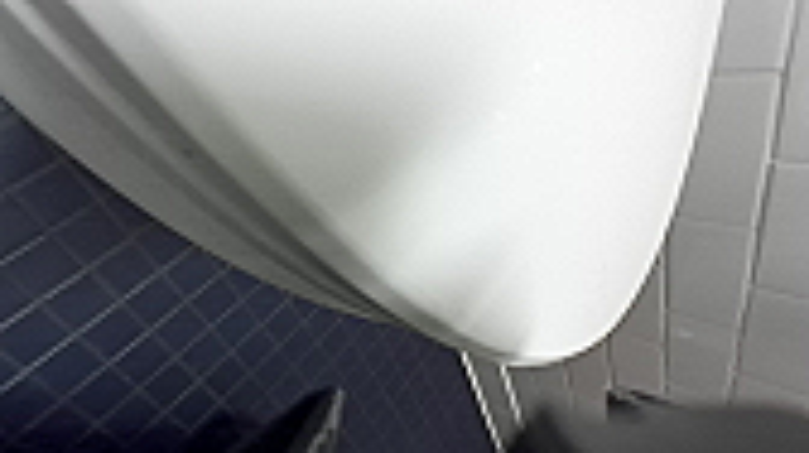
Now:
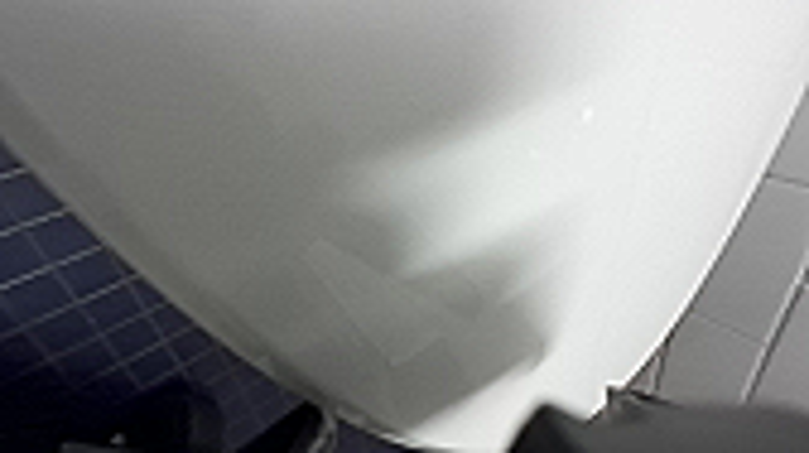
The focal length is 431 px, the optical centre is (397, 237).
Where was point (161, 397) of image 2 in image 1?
[210, 434]
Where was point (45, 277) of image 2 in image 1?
[72, 345]
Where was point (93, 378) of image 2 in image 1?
[142, 432]
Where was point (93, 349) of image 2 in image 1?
[135, 404]
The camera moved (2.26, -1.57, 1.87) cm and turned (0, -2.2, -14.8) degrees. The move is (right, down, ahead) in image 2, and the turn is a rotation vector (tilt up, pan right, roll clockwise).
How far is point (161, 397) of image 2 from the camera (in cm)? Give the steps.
In image 1: (210, 434)
Lens distortion: small
Without the rotation = (210, 434) rotated by (0, 2.2, 14.8) degrees = (186, 379)
Shift in x = 186 - 161 = 25 px
Pixels from centre = 186 - 397 = -211 px
Depth = (focal length · move right - pixels from centre · move ahead) / shift = (431 · 2.26 - (-211) · 1.87) / 25 = (974.06 - (-394.57)) / 25 = 1368.63 / 25 = 54.7 cm
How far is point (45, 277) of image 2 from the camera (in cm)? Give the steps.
In image 1: (72, 345)
Lens distortion: small
Without the rotation = (72, 345) rotated by (0, 2.2, 14.8) degrees = (81, 260)
Shift in x = 81 - 45 = 36 px
Pixels from centre = 81 - 397 = -316 px
Depth = (focal length · move right - pixels from centre · move ahead) / shift = (431 · 2.26 - (-316) · 1.87) / 36 = (974.06 - (-590.92)) / 36 = 1564.98 / 36 = 43.5 cm
